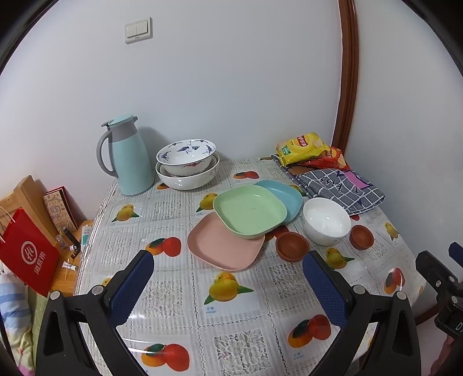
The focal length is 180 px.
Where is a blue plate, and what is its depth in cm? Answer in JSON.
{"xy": [286, 193], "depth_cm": 47.5}
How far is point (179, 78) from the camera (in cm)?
45.1
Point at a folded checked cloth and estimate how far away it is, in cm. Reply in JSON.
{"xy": [341, 186], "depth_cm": 47.6}
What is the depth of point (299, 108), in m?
0.59
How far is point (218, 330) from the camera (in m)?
0.23
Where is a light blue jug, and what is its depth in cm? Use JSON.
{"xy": [128, 160], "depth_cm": 43.9}
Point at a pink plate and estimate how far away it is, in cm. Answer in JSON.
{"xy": [219, 247], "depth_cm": 35.7}
